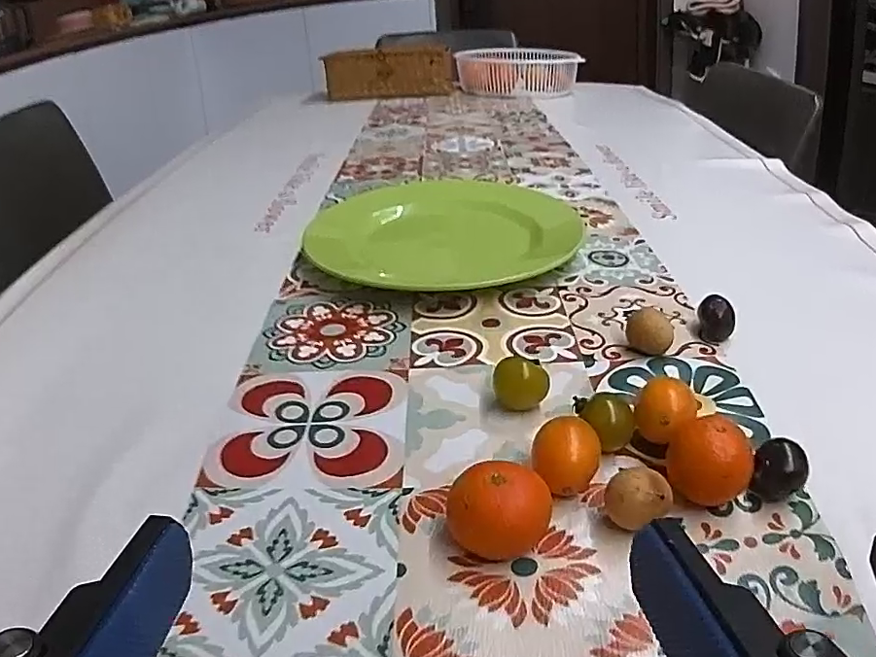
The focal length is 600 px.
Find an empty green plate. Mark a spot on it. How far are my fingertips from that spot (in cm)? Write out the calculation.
Where the fingertips would meet: pixel (409, 514), depth: about 13.1 cm
Empty green plate: pixel (442, 234), depth: about 48.7 cm
Ahead = object depth - fingertip depth = 48.7 - 13.1 = 35.6 cm
Right of the fingertips: about 2.7 cm
Down from the fingertips: about -13.7 cm
Straight-line distance = sqrt(ahead^2 + right^2 + down^2) = sqrt(35.6^2 + 2.7^2 + (-13.7)^2) = 38.2 cm
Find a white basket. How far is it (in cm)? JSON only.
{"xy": [517, 71], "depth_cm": 106.0}
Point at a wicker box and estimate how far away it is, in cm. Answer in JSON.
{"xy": [386, 71], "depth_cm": 109.4}
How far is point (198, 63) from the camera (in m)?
1.942
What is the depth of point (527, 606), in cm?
20.8
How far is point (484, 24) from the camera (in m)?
2.258
